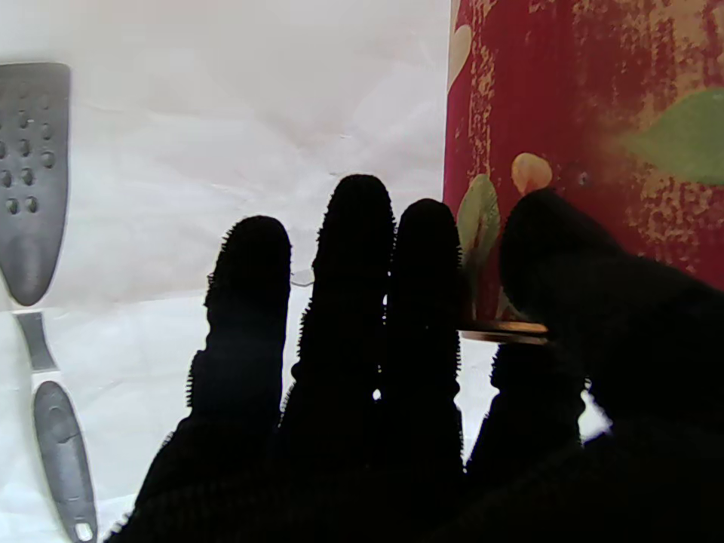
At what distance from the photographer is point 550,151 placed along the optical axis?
102 mm

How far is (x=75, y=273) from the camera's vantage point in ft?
0.966

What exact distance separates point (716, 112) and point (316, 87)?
0.264 m

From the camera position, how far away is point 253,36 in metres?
0.298

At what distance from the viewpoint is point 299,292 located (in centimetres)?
31.3

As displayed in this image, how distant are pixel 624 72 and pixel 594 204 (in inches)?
1.40

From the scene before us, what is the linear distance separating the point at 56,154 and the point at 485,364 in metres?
0.354

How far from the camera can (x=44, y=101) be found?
287mm

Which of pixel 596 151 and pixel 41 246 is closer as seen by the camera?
pixel 596 151

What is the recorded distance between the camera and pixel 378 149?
32.2 cm

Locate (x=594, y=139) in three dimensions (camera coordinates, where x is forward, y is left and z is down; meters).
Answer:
(0.101, -0.058, -0.033)

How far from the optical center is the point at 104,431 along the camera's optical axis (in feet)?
0.976

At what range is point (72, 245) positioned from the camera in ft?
0.964

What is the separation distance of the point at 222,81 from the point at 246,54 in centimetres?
2.6

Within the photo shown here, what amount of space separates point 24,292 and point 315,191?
21.6 centimetres

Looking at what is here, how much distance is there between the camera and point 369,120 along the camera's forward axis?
320 mm

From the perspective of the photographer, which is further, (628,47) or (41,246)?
(41,246)

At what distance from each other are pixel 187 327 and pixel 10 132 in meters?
0.181

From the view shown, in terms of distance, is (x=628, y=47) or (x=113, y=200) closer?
(x=628, y=47)

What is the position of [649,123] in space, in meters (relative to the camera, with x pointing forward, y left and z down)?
(0.100, -0.072, -0.037)

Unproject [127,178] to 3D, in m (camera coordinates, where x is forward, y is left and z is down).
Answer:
(0.295, 0.167, -0.067)
